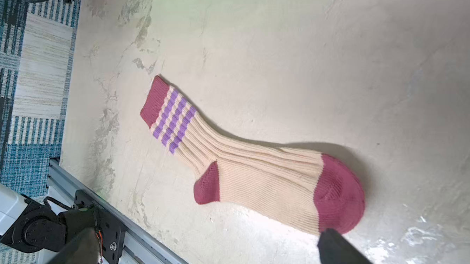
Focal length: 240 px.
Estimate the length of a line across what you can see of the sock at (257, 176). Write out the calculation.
Actual size: about 29.7 cm
Opposite edges: (148, 126), (357, 222)
Apparent size = sqrt((357 - 148)^2 + (222 - 126)^2) = 230 px
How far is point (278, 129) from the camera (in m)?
0.253
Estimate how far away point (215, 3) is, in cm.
32.6
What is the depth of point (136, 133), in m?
0.422
